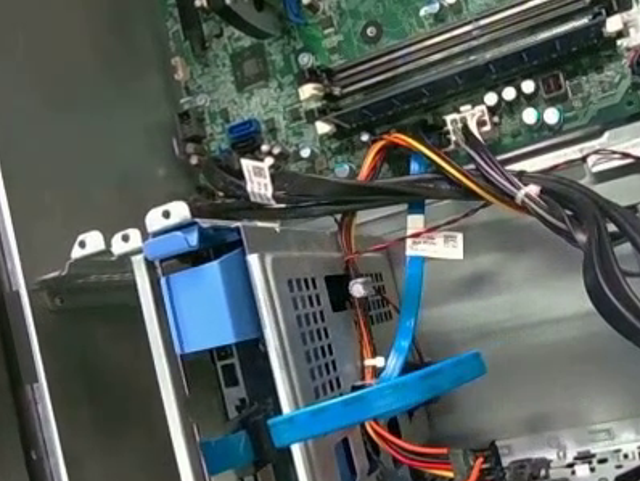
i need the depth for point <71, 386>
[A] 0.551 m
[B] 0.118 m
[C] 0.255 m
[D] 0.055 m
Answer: C
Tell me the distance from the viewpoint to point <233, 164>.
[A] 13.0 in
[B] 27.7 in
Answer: A
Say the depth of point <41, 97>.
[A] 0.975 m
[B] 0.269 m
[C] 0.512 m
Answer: B
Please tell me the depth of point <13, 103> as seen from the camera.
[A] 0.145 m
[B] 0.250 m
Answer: B
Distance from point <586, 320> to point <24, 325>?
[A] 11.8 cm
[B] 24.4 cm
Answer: B
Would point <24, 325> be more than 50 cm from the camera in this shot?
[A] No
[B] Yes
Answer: A
